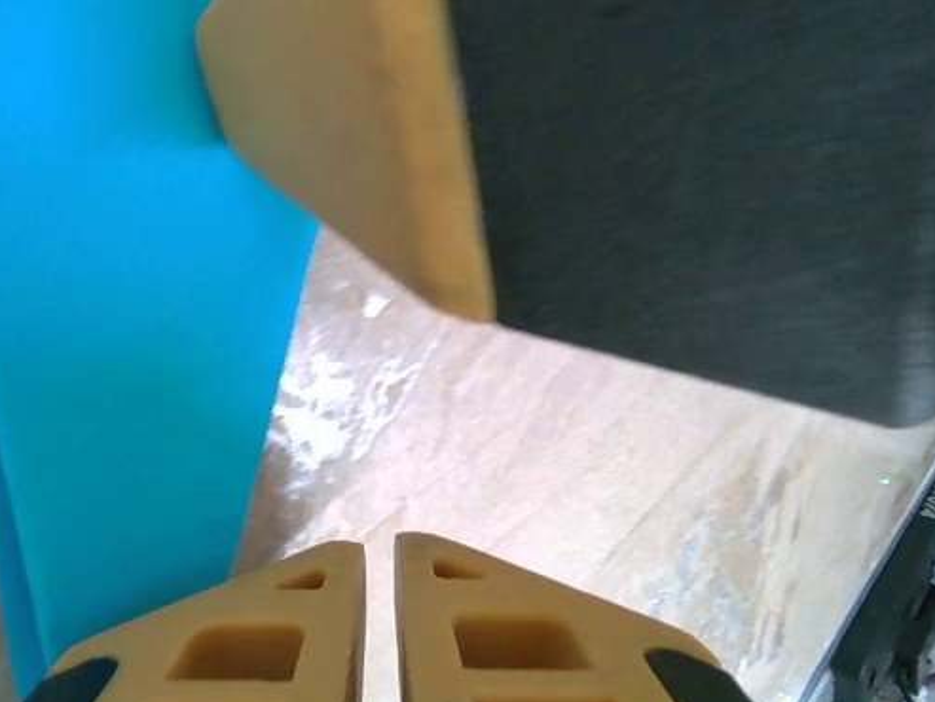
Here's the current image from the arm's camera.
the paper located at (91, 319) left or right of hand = left
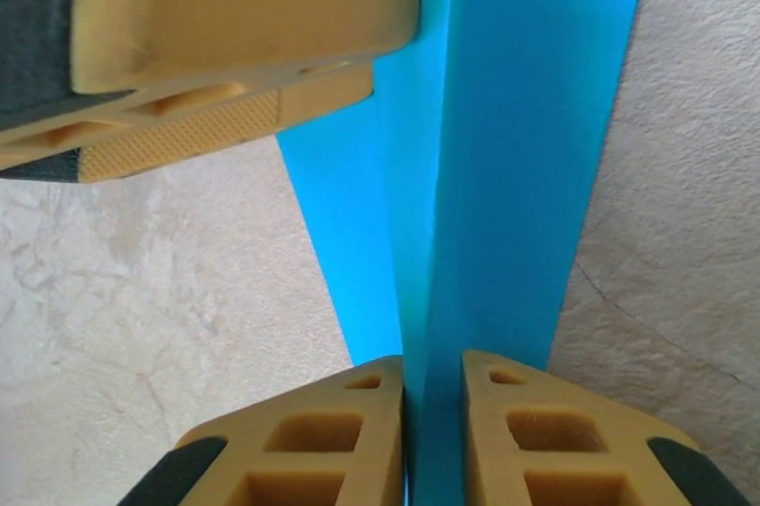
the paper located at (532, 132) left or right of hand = right
